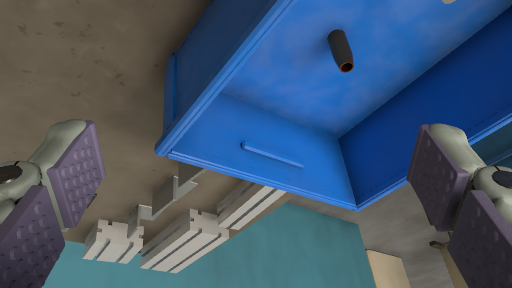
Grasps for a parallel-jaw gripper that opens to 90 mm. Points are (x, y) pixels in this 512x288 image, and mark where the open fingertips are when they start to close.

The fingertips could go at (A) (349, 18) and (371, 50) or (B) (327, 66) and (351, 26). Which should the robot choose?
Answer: B

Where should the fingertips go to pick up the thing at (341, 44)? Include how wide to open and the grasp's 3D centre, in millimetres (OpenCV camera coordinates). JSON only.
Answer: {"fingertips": [[322, 54], [359, 40]], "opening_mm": 43, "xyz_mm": [96, -110, 464]}

